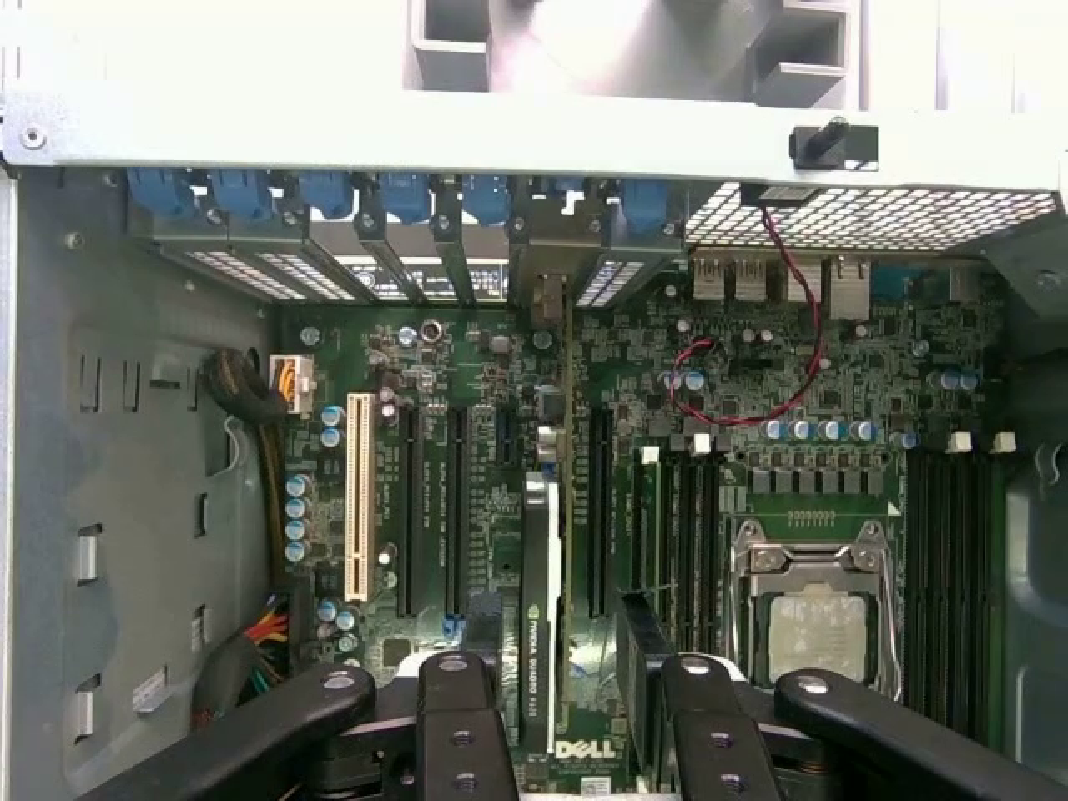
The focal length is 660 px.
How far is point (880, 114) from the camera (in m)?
0.141
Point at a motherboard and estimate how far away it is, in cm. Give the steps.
Location: (491, 466)
Endpoints: (289, 568), (990, 489)
Size in the image = sqrt((990 - 289)^2 + (568 - 489)^2) = 705 px
Actual size: about 31.1 cm
Distance = focal length * actual size / size in the image = 660 * 31.1 / 705 = 29.1 cm
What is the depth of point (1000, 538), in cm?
29.5
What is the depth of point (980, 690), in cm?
29.2
